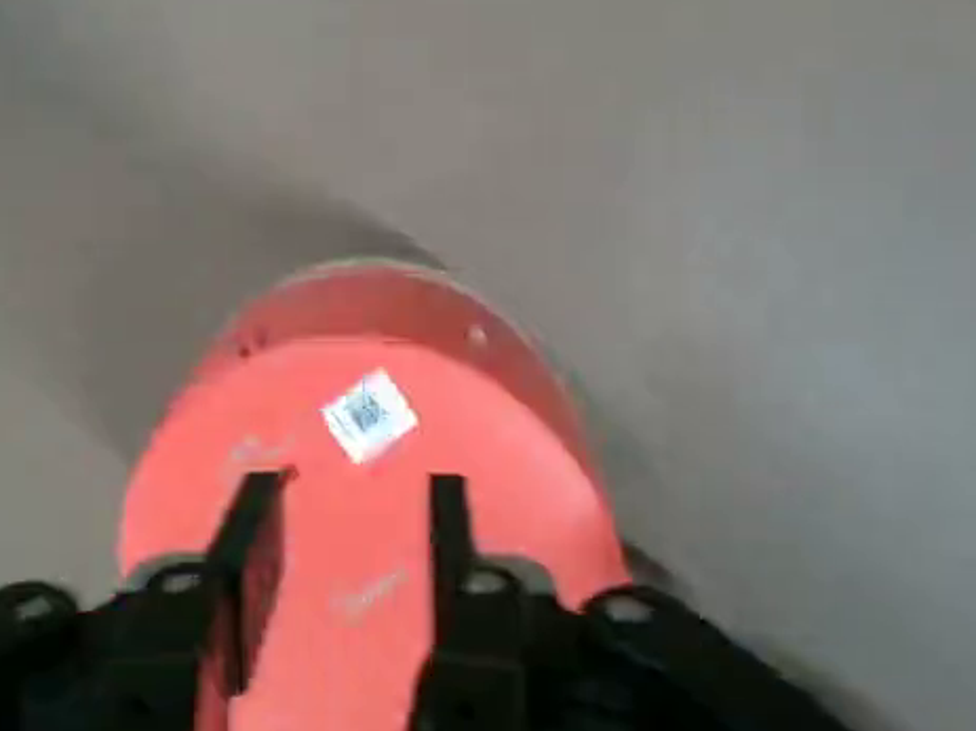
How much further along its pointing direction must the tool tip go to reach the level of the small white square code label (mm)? 111 millimeters
